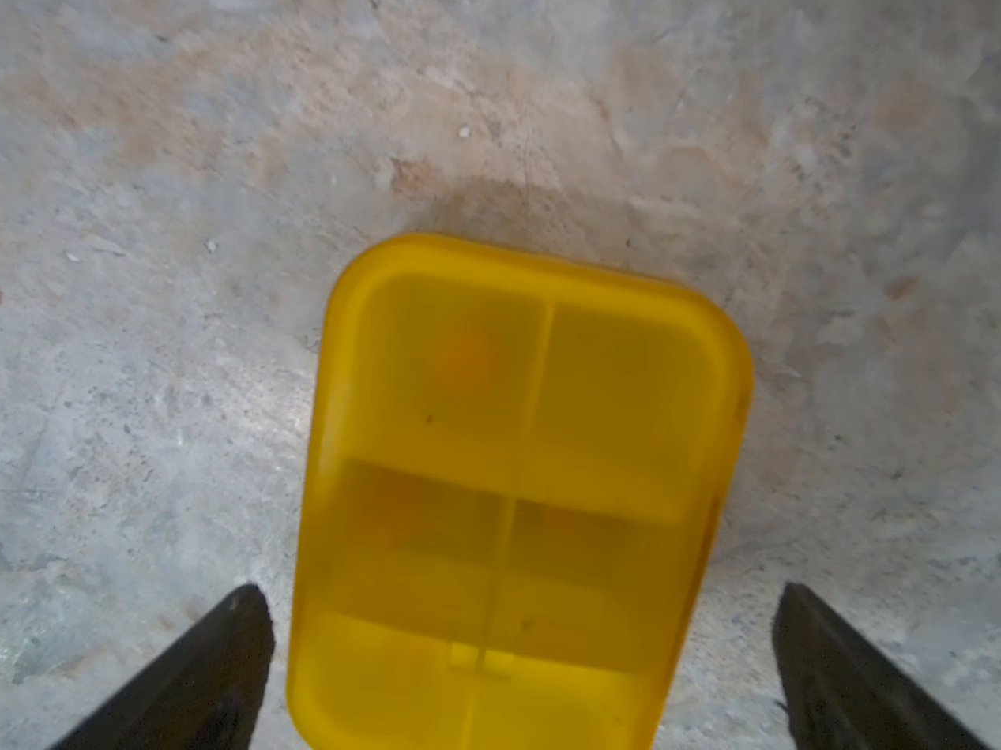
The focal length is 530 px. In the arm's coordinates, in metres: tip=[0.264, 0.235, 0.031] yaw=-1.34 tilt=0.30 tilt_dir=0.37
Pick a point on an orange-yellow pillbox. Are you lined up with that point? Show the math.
Orange-yellow pillbox: pixel (518, 483)
Where the gripper would land: (516, 609)
Gap right in the image ≈ 0.000 m
Gap up in the image ≈ 0.023 m
Image right, in the arm's axes = (cos(yaw), sin(yaw)) = (cos(-1.34), sin(-1.34)) = (0.229, -0.973)
Image up, in the arm's axes = (-sin(yaw), cos(yaw)) = (0.973, 0.229)
Move = gap right × image right + gap up × image up = 0.000 × (0.229, -0.973) + 0.023 × (0.973, 0.229) = (0.022, 0.005) m
New position = tip + move = (0.264, 0.235) + (0.022, 0.005) = (0.286, 0.240) m
Distance to move = √(0.022² + 0.005²) = 0.023 m
Lined up (within 0.02 m)? 0.023 ≥ 0.02, so no
